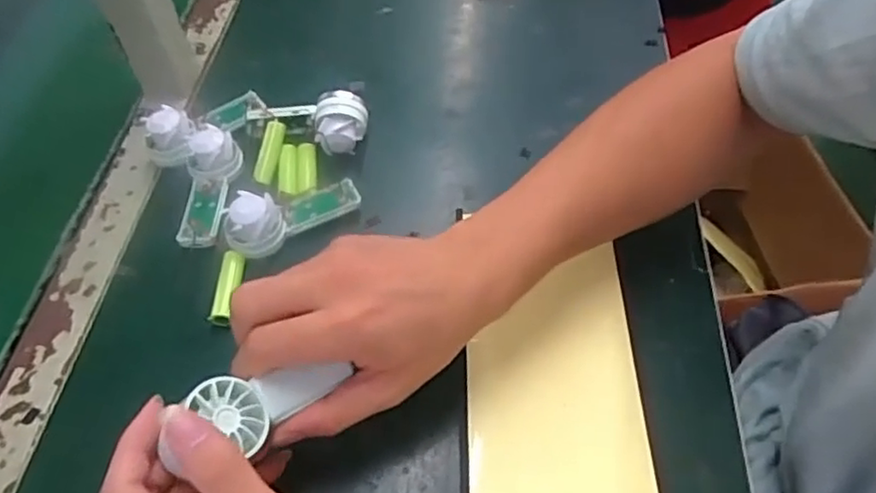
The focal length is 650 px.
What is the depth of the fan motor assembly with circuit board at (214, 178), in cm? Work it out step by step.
Edges: (218, 128), (202, 248)
True size ≈ 8.6 cm
Size in pixels = √((218 - 202)² + (248 - 128)²) = 121 px
Depth = focal length · true size / size in pixels = 650 · 8.6 / 121 = 46.2 cm
